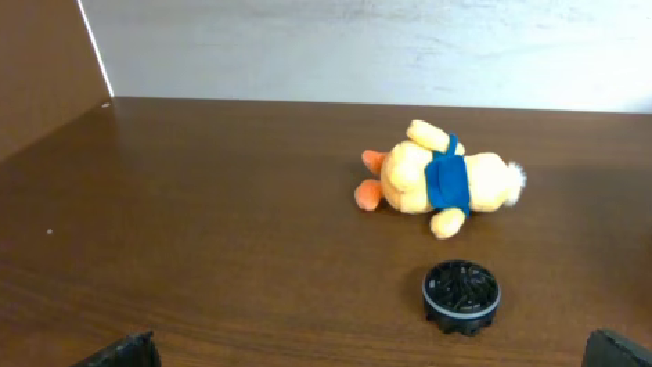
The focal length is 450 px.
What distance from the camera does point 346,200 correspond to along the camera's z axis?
0.433 meters

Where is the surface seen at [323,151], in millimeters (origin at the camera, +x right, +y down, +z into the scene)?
(-2, -36, 519)

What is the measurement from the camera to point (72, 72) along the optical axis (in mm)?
666

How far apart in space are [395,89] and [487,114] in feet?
0.416

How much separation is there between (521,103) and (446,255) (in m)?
0.309

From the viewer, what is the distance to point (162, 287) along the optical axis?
35.8 centimetres

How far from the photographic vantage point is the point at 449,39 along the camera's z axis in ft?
1.794

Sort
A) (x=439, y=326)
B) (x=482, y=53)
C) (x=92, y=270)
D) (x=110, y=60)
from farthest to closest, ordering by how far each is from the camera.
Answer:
(x=110, y=60) > (x=482, y=53) > (x=92, y=270) > (x=439, y=326)

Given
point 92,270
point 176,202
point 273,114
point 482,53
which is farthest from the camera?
point 273,114

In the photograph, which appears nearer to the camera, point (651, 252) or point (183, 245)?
point (651, 252)

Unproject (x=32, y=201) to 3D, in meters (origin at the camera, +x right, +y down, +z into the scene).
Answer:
(-0.297, 0.019, 0.489)

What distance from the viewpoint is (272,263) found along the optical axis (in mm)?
367

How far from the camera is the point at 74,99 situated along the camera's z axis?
26.39 inches

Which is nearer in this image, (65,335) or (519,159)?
(65,335)

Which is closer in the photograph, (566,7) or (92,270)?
(92,270)

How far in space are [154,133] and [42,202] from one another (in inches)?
6.37

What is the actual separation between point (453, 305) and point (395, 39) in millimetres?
384

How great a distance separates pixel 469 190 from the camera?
0.362 meters

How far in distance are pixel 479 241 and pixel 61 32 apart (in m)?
0.612

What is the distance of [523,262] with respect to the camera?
336 mm

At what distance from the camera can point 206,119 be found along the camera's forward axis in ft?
2.052

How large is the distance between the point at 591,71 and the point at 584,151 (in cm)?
12.4

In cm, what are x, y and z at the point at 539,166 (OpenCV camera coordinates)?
(22.2, -1.7, 44.8)
